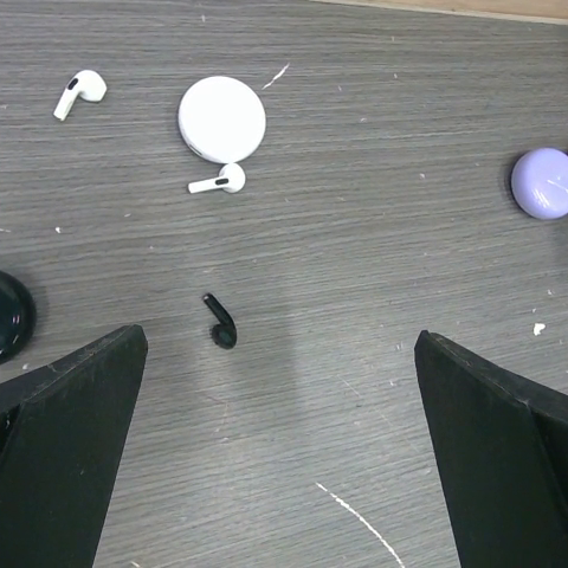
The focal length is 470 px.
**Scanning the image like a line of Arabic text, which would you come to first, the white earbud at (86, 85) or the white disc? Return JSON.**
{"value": "the white disc"}

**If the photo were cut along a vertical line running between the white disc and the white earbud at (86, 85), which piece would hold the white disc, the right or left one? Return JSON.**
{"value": "right"}

